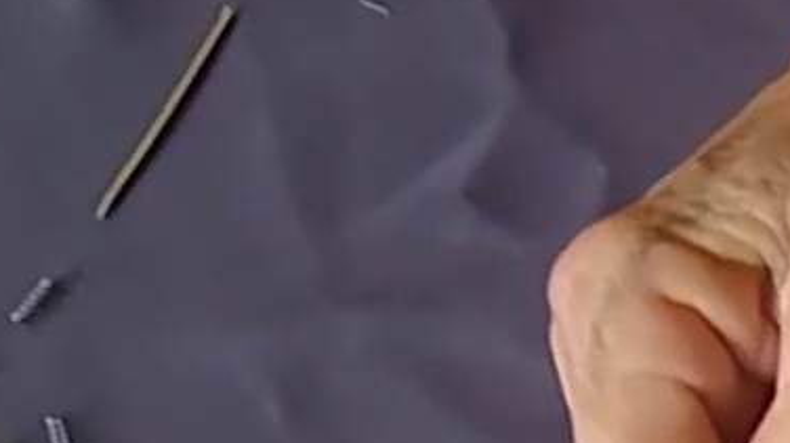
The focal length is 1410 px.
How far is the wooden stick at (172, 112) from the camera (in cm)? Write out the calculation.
Edge pixels: (234, 5), (98, 220)
Actual size ≈ 6.0 cm
Size in the image = √((234 - 98)² + (220 - 5)²) = 254 px
Distance = focal length × actual size / size in the image = 1410 × 6.0 / 254 = 33.3 cm
